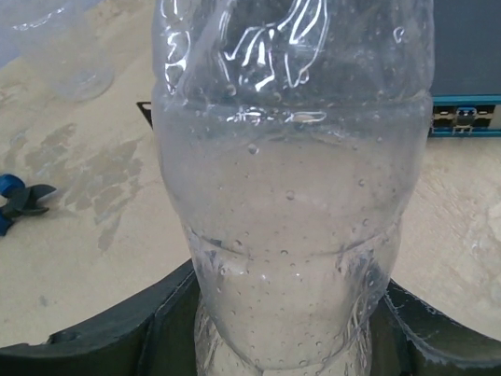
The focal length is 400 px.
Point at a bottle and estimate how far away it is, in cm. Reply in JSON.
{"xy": [29, 4], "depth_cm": 34.8}
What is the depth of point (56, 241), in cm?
33.0
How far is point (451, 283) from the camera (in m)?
0.263
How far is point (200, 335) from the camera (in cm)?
12.2
